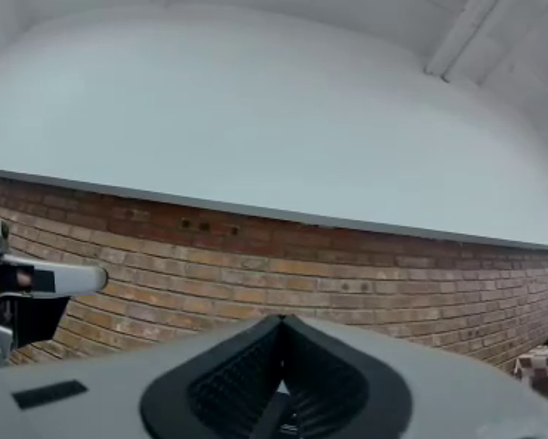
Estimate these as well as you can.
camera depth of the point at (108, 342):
0.642 m
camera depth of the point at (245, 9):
1.323 m
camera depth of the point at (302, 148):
0.866 m
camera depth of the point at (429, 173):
0.917 m
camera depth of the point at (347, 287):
0.826 m
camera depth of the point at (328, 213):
0.773 m
